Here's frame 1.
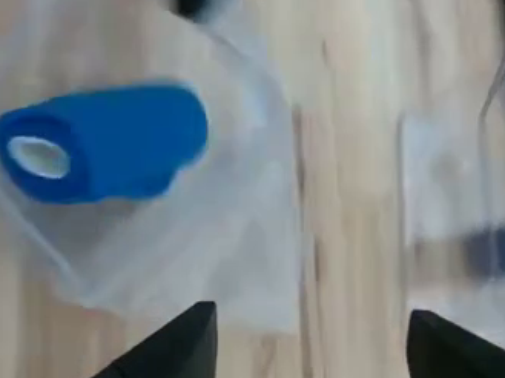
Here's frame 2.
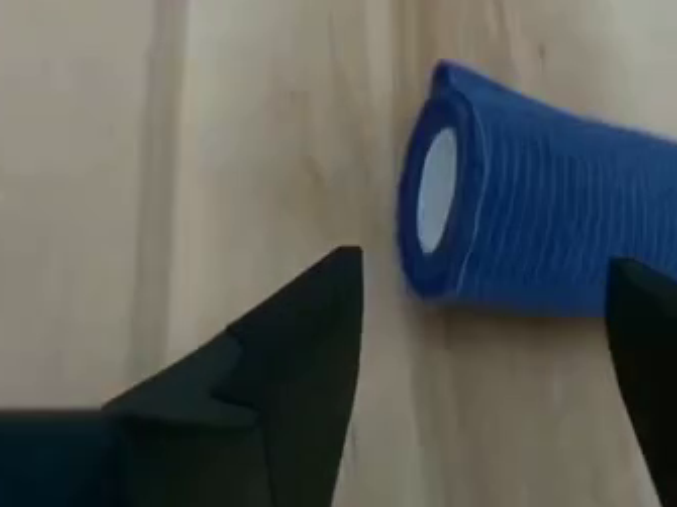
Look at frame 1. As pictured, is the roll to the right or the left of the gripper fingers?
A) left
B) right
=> A
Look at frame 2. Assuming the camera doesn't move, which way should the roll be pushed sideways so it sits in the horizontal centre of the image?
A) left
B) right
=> A
